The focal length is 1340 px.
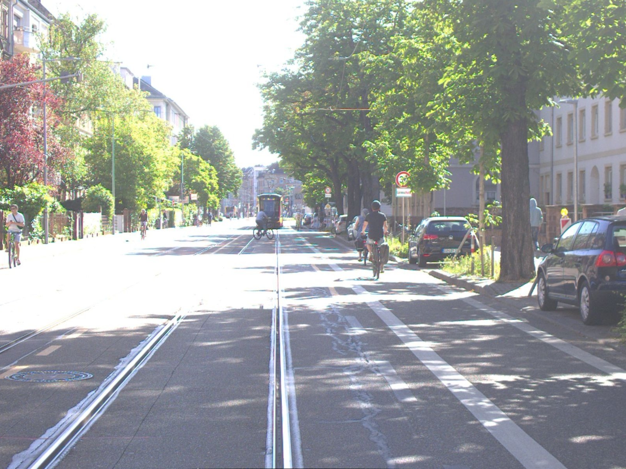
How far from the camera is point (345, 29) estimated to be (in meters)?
70.0

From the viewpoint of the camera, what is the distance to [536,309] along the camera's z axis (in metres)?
21.2

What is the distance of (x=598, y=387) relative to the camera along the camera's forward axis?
12048mm

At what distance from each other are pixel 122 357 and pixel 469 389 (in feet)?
12.8

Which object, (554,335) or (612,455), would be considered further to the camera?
(554,335)

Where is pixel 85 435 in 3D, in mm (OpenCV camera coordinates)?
(-1572, 1379, 9241)

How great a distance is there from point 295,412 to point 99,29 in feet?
236

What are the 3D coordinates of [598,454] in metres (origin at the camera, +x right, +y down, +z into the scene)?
(1.86, 1.43, 8.78)

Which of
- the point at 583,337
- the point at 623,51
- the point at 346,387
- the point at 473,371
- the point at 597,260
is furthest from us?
the point at 597,260

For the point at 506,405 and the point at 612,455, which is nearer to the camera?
the point at 612,455

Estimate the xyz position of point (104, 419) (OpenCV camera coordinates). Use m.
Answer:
(-1.54, 1.36, 9.86)

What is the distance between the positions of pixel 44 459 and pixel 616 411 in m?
4.71

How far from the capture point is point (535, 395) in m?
11.4

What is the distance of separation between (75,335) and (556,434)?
785 cm

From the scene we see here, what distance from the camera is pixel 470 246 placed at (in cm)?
3808

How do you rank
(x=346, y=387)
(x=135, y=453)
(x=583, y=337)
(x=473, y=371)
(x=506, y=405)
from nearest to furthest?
1. (x=135, y=453)
2. (x=506, y=405)
3. (x=346, y=387)
4. (x=473, y=371)
5. (x=583, y=337)

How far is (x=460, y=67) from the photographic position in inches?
1277

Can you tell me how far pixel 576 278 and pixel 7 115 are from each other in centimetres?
4662

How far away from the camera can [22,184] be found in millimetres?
62971

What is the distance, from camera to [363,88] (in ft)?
212

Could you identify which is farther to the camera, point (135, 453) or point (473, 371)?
point (473, 371)

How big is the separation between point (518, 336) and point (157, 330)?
4500 millimetres

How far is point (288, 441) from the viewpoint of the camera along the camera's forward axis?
29.7 feet
